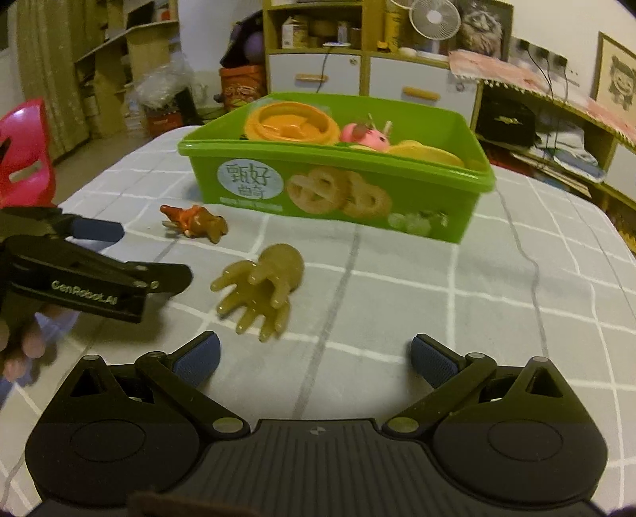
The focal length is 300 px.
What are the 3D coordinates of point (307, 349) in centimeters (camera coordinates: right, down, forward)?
(-0.5, 4.2, 15.0)

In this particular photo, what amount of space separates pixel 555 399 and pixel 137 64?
6.339 ft

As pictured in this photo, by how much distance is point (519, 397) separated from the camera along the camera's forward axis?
2.22 inches

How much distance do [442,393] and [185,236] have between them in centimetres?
21.9

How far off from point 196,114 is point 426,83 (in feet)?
3.18

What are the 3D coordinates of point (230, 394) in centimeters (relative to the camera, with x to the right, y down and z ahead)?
(-4.2, 6.1, 13.2)

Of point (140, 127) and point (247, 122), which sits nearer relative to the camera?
point (247, 122)

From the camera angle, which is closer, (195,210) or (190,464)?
(190,464)

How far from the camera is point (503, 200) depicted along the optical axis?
0.893ft

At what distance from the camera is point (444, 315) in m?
0.17

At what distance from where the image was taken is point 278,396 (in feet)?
0.43

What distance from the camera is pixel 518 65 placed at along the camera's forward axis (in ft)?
2.40

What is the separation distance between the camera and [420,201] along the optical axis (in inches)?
7.42

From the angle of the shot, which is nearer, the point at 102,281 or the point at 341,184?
the point at 102,281

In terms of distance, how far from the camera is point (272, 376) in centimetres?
13.9

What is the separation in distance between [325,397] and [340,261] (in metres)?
0.09

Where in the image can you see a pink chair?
[24, 159]

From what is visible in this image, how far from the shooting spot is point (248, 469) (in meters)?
0.04
